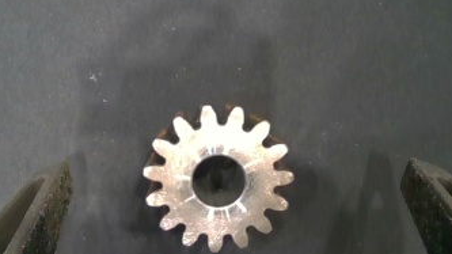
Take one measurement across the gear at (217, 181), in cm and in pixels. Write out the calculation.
True span ≈ 3.7 cm
Edge pixels: (204, 106), (228, 236)
Span in the image = √((228 - 204)² + (236 - 106)²) = 132 px
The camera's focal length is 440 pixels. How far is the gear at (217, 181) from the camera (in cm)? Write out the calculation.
Depth = focal length · true span / span in the image = 440 · 3.7 / 132 = 12.3 cm
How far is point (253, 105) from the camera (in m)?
0.143
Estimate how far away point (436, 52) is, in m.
0.139
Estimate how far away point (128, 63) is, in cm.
13.9
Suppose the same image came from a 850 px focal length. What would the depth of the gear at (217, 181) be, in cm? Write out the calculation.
Depth = focal length · true span / span in the image = 850 · 3.7 / 132 = 23.8 cm
